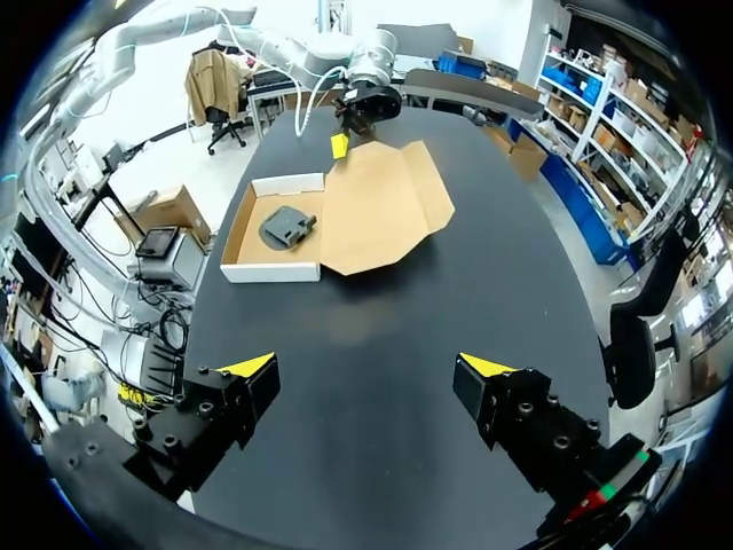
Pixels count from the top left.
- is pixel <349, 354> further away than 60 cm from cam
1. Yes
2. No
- 2.
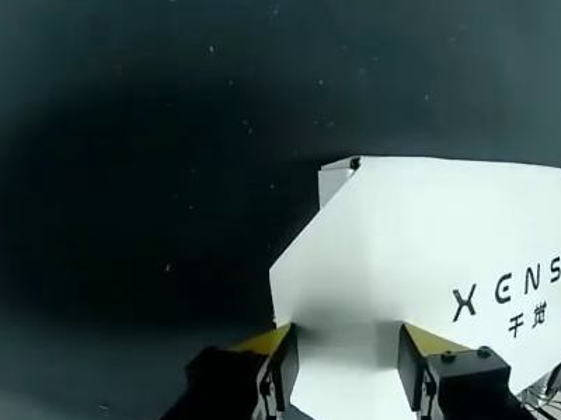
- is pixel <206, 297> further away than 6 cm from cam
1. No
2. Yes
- 2.
